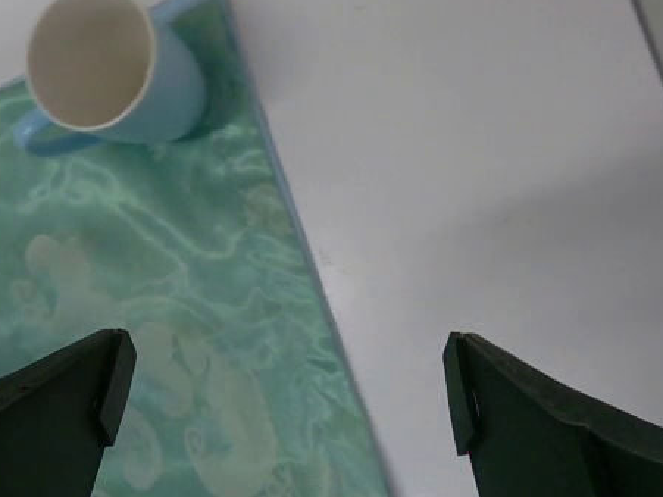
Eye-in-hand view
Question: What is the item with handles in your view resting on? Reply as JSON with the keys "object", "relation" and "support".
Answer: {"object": "light blue cup", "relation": "on", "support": "green cloth"}

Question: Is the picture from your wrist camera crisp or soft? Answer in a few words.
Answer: Soft and slightly blurry.

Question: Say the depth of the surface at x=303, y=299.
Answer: About 15.6 inches.

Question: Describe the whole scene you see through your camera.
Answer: I'm looking down at a pale, plain surface partly covered by a shiny green patterned cloth with a blue edge. A light blue cup with two handles and a pale inside is at the upper left. My two dark gripper fingers are open at the lower left and lower right, with nothing between them but the cloth and the bare surface.

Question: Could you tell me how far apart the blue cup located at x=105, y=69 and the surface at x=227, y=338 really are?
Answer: About 7.8 inches.

